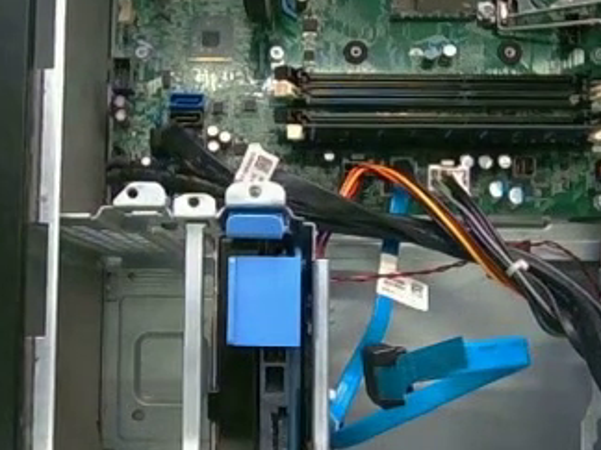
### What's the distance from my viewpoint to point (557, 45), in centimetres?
Roughly 37.4 centimetres.

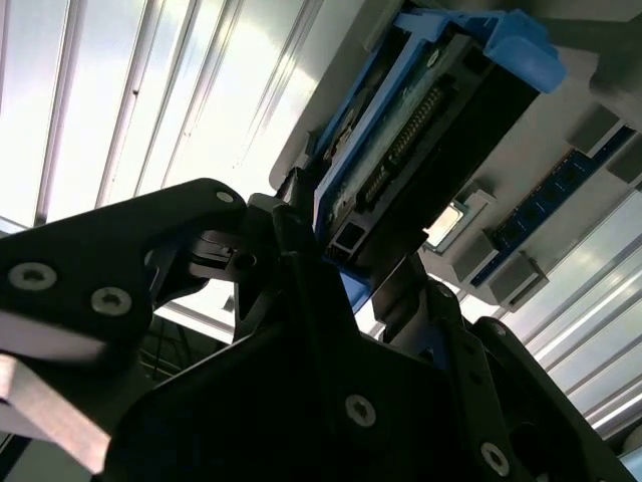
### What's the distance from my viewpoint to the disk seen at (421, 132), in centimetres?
Roughly 10.2 centimetres.

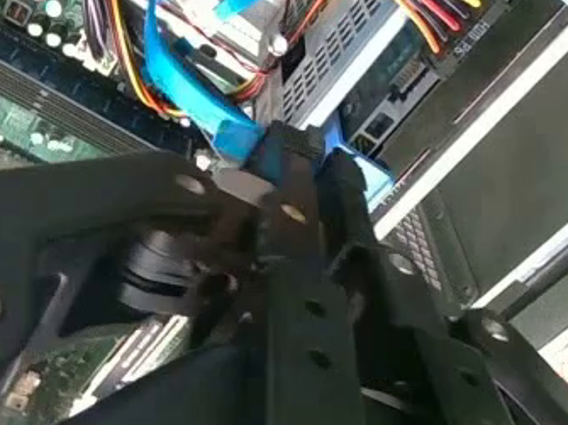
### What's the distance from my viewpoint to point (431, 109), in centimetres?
Roughly 19.7 centimetres.

